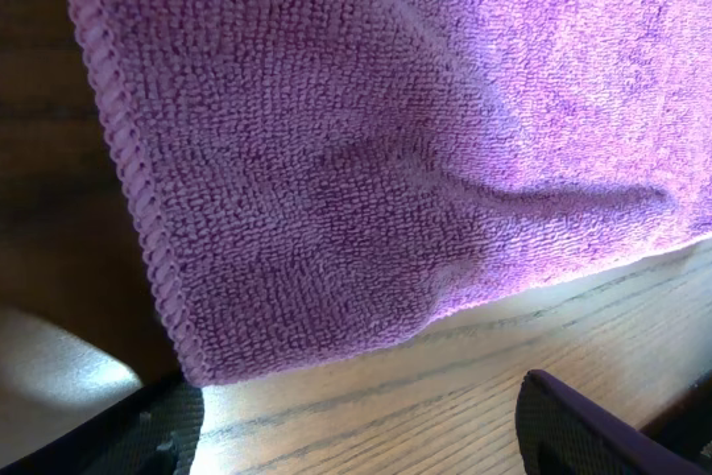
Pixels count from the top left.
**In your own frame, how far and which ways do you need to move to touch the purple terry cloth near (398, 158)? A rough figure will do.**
0 inches right, then 2 inches up, then 1 inch forward

